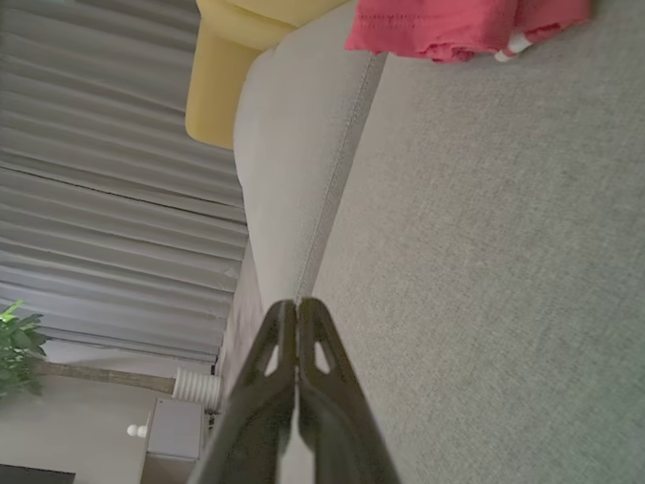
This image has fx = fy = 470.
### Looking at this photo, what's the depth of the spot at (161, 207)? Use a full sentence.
The depth of the spot at (161, 207) is 374.9 centimetres.

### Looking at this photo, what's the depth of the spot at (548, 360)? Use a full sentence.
The depth of the spot at (548, 360) is 15.8 centimetres.

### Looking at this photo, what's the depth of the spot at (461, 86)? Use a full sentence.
The depth of the spot at (461, 86) is 25.2 centimetres.

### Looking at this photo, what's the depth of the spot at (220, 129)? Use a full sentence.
The depth of the spot at (220, 129) is 293.0 centimetres.

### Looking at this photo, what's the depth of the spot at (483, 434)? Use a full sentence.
The depth of the spot at (483, 434) is 17.5 centimetres.

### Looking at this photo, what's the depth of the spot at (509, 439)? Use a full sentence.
The depth of the spot at (509, 439) is 16.4 centimetres.

